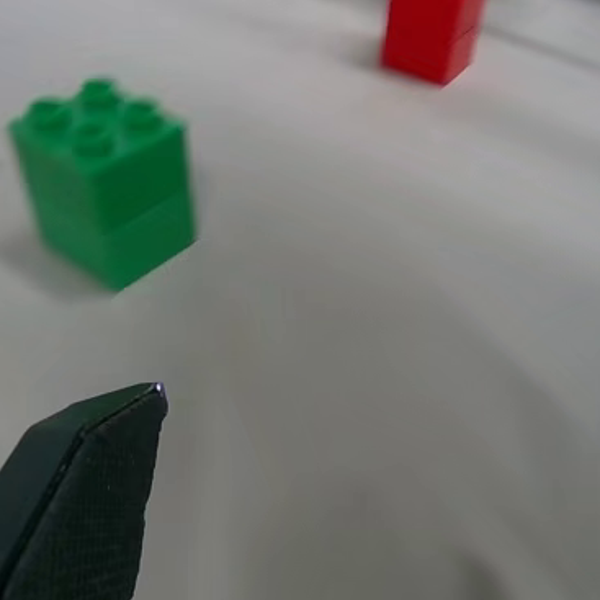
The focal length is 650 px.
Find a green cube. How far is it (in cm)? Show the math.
Position in the image: (107, 197)
Edges: (83, 85), (141, 277)
Span in pixels = √((141 − 83)² + (277 − 85)²) = 201 px
True span ≈ 5.3 cm
Distance from the camera = focal length × true span ÷ span in pixels = 650 × 5.3 ÷ 201 = 17.1 cm
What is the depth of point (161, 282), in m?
0.192
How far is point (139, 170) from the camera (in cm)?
16.6
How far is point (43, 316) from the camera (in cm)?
18.0
